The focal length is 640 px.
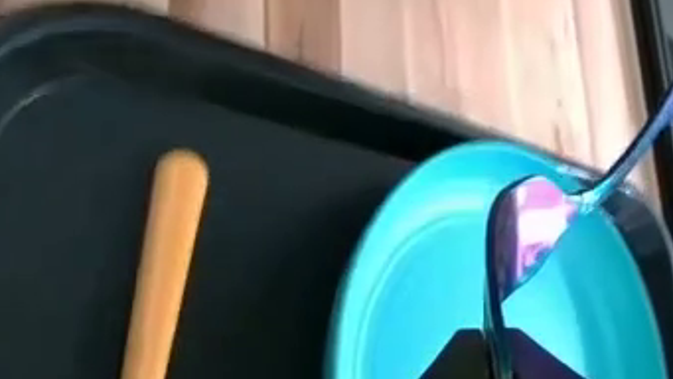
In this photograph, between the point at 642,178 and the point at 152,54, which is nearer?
the point at 152,54

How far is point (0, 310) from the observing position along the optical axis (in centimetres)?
21.9

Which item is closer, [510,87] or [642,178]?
[510,87]

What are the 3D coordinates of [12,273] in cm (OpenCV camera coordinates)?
(-10.4, 2.8, 22.4)

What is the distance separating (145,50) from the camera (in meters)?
0.259

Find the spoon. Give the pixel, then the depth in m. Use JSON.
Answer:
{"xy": [158, 308], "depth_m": 0.240}

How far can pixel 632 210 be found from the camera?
1.406 ft

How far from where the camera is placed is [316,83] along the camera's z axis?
0.298m

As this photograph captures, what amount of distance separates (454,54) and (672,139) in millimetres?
244

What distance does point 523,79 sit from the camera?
0.429 meters

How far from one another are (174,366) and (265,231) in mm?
68

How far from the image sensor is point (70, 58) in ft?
0.811

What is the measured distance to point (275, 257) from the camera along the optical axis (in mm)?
283

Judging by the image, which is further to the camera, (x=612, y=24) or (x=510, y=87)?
(x=612, y=24)

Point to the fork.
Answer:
[579,208]

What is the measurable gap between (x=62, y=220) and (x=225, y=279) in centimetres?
6.3

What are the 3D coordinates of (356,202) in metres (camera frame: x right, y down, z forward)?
(0.011, 0.007, 0.317)

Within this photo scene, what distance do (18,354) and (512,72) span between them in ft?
1.075

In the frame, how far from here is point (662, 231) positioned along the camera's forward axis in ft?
1.455
